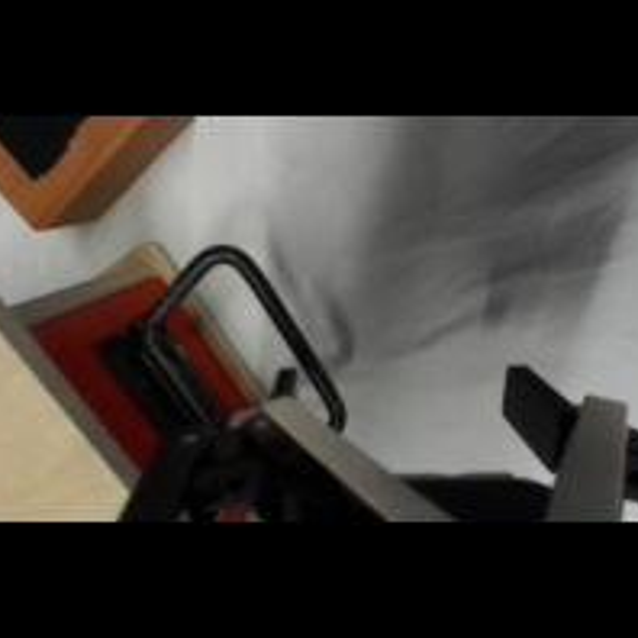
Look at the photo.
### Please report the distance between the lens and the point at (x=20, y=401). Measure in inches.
About 5.0 inches

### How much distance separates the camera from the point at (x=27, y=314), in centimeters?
About 14.2 centimeters

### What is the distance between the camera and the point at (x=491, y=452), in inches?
About 9.0 inches

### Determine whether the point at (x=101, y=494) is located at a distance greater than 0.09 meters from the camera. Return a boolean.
True

